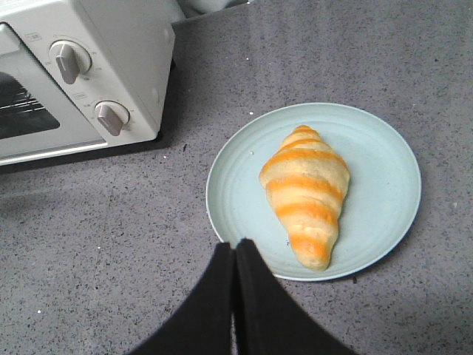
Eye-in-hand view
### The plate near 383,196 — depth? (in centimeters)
Approximately 33.9 centimeters.

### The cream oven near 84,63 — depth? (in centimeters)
Approximately 33.6 centimeters.

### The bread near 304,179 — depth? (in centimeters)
Approximately 32.1 centimeters.

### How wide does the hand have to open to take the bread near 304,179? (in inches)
It measures about 2.9 inches.

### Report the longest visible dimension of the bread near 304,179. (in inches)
Roughly 4.4 inches at its longest.

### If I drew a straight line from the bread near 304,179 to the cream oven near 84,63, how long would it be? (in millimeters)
roughly 226 millimeters

